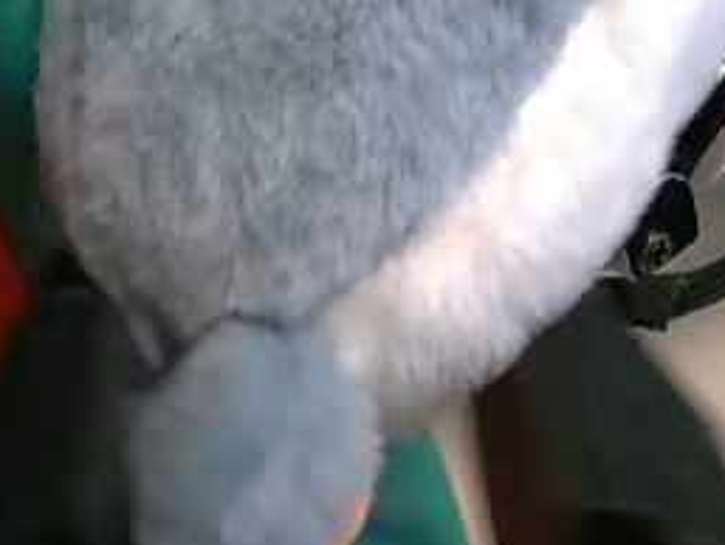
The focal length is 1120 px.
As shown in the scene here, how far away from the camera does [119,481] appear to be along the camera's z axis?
0.081 metres

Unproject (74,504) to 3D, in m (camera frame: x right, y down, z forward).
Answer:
(-0.019, 0.015, 0.074)

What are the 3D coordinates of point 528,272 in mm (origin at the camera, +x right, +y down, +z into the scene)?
(12, 0, 86)

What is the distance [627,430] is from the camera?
8.7cm

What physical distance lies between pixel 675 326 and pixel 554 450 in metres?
0.256

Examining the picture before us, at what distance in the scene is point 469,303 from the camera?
0.085m

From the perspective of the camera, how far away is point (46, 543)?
2.79 inches

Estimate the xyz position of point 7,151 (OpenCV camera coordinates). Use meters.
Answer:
(-0.033, -0.011, 0.099)

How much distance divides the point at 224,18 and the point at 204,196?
0.54 inches

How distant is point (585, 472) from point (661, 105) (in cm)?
2.9

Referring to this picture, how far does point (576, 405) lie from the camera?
3.49 inches

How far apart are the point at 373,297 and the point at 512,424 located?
0.058 ft

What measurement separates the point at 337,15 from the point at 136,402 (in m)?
0.033

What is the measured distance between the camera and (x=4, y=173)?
0.101 metres

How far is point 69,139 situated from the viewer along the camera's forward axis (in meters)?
0.087

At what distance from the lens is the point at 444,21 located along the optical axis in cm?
8.2

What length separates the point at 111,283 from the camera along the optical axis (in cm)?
8.7

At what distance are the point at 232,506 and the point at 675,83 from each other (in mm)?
47
